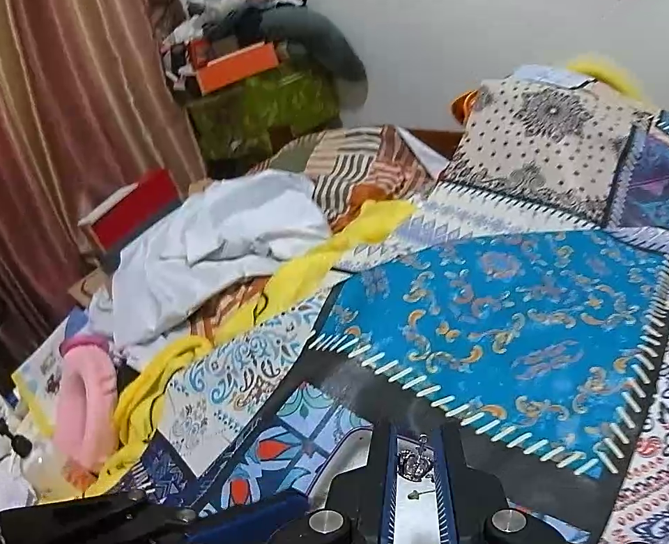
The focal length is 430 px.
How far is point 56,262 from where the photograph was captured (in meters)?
1.410

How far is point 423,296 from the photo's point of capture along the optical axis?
11.34 inches

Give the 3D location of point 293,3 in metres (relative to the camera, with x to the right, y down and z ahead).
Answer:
(-0.197, -1.029, 1.416)

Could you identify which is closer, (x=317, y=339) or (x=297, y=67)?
(x=317, y=339)

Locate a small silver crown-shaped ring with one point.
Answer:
(417, 465)

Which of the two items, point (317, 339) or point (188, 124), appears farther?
point (188, 124)

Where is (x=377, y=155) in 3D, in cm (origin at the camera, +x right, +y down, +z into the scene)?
(9.4, -27.7, 99.2)

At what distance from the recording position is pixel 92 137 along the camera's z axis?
1501mm

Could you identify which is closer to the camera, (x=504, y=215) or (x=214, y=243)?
(x=504, y=215)

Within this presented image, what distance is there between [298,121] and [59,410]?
130.3cm

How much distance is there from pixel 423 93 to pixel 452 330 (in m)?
1.466

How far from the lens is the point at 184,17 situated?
69.16 inches

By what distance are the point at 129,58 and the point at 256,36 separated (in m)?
0.583

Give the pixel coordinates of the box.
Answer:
(355, 458)

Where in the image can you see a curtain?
(3,114)

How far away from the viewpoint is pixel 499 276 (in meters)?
0.298

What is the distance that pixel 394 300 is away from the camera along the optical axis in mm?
289

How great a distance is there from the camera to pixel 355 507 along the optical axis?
0.258 ft

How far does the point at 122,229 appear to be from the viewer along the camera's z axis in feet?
3.487

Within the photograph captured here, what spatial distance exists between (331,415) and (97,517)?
0.150 metres
